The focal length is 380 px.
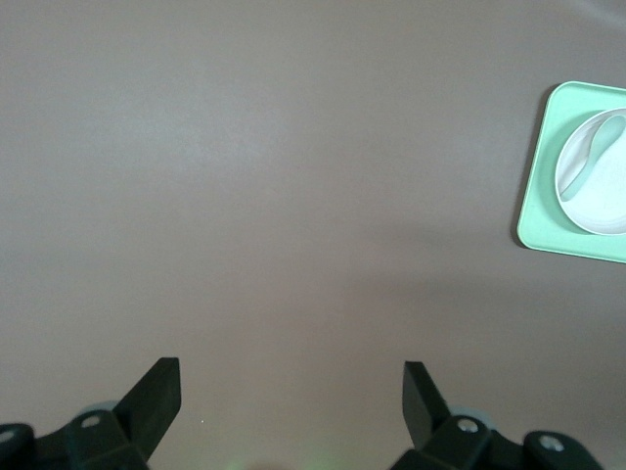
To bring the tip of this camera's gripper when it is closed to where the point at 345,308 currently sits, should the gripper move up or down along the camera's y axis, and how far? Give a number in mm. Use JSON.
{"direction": "down", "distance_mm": 53}

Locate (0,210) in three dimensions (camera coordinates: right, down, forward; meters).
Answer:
(-0.507, -0.047, 0.604)

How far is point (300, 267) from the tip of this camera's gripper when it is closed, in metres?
0.457

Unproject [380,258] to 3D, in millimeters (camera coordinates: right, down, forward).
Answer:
(106, 31, 620)

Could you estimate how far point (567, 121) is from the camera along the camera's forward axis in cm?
59.4

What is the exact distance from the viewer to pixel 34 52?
575 mm

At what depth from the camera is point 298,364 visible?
641 mm

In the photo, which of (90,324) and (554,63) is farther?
(90,324)

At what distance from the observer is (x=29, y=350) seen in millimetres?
635

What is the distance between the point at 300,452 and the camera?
26.01 inches

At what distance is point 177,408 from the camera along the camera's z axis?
14.9 centimetres

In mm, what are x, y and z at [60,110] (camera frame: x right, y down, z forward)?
(-399, -201, 586)

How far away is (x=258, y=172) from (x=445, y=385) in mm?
477

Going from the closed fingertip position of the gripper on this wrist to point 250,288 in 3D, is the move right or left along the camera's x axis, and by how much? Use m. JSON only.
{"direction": "left", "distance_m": 0.097}

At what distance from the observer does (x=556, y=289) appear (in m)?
0.630

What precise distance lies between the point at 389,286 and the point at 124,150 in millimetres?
478

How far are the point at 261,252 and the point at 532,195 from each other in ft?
1.466

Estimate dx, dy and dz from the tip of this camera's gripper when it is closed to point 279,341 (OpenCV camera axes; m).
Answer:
(-0.051, 0.109, 0.471)

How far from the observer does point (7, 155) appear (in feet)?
1.947

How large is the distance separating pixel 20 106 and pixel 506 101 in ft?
2.489

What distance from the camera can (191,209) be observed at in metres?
0.608

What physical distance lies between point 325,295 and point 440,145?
303 mm

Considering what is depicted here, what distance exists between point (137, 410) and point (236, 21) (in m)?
0.599

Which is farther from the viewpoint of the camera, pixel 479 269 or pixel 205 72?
pixel 479 269
